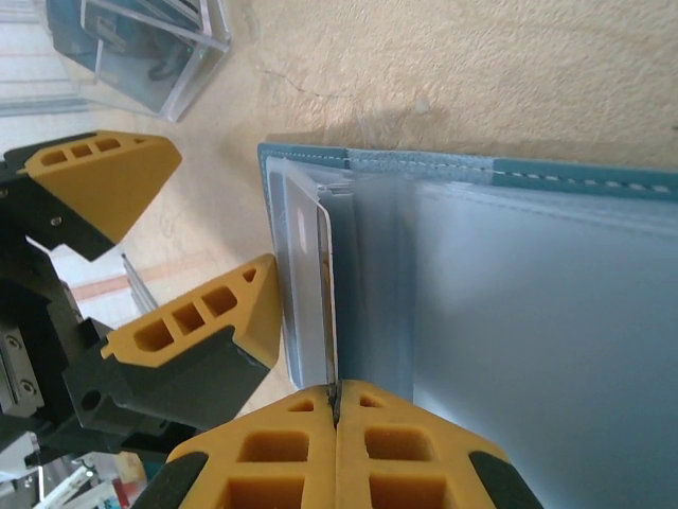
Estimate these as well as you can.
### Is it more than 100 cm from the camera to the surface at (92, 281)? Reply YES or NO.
NO.

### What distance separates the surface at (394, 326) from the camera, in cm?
10.7 cm.

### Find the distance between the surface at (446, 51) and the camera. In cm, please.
8.2 cm.

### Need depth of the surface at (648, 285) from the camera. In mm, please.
62 mm.

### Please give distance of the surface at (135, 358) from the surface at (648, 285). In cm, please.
12.6 cm.

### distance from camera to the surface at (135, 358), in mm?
124 mm.

